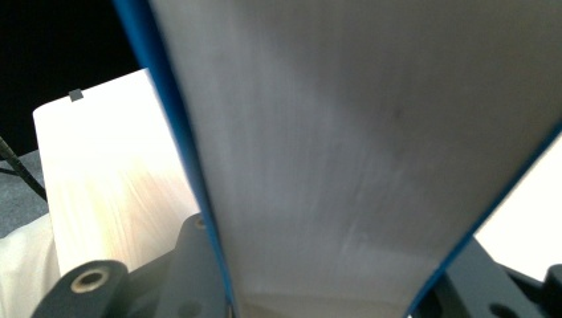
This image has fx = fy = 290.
Find the distance between the spot at <271, 304> and the spot at <434, 297>. [centimetres] roughly 3.8 cm
How far is the spot at <513, 227> from where the picture was taken, in centimetres? roughly 24.7 cm
What's the z-distance of the spot at <487, 298> from the camera, in centimetres? roughly 5.7 cm
Give me the depth of the spot at <316, 282>. [centimetres] roughly 6.5 cm
In the actual world, the spot at <174, 259> is how far from the spot at <438, 302>, in centimetres? roughly 6.1 cm
